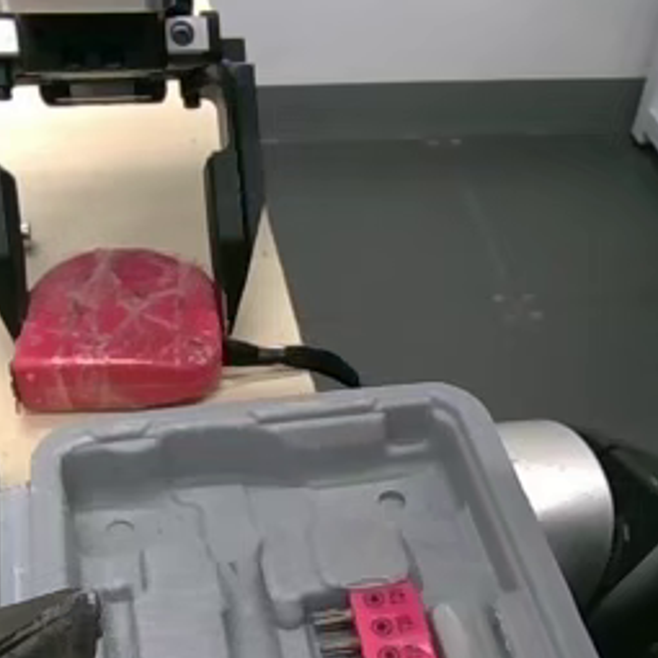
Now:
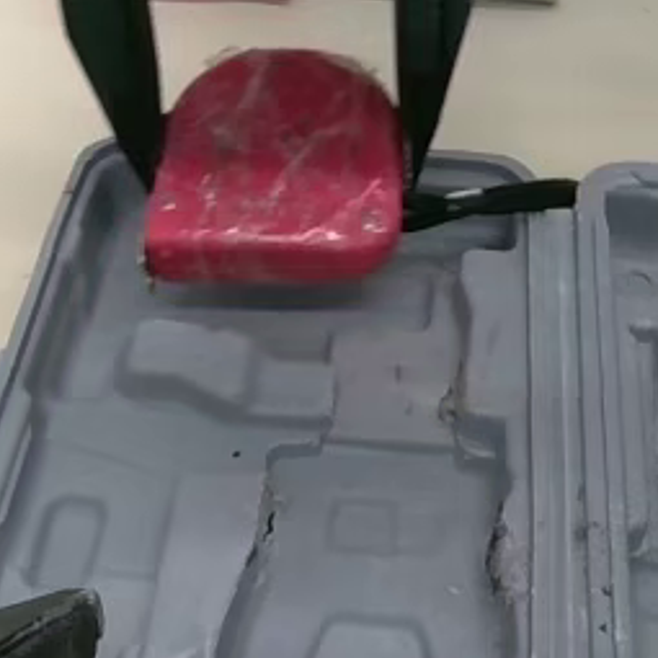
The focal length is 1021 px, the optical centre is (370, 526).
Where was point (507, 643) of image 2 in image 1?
out of view
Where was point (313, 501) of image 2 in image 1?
out of view
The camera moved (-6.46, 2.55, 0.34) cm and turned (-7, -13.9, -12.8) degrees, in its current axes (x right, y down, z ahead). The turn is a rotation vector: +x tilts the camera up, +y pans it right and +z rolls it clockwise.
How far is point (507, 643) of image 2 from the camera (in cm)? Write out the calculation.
In image 1: out of view, so can't triangulate
Depth ≈ 19.8 cm
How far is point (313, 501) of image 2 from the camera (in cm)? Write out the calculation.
In image 1: out of view, so can't triangulate
Depth ≈ 22.3 cm
